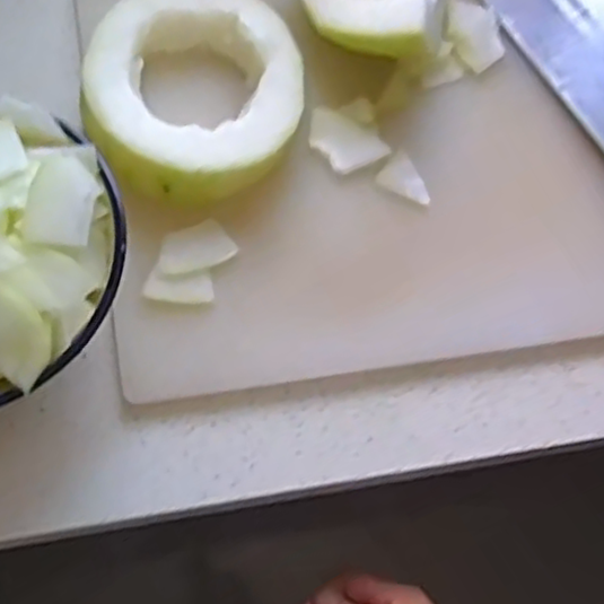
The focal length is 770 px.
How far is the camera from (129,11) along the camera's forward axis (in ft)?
1.499

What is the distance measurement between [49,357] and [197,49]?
0.239m

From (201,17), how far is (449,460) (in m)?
0.308

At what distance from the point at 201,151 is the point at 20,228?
0.117m

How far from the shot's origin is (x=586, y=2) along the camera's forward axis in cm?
55.2

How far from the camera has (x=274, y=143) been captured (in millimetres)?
448

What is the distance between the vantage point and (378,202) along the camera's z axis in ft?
1.621

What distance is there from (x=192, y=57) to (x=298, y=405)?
9.26 inches

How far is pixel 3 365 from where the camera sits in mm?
349

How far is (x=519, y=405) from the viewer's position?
0.468m

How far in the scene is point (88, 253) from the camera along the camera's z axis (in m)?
0.378

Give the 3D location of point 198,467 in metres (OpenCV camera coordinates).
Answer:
(-0.060, 0.091, 0.428)

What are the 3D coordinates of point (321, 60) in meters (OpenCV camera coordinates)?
(0.010, -0.157, 0.498)

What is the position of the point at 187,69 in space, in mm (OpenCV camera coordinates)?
(-77, -155, 497)

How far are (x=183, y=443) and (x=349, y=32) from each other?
26.3 centimetres

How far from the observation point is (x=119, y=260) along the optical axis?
38.1cm

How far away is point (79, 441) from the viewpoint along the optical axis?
0.423 meters
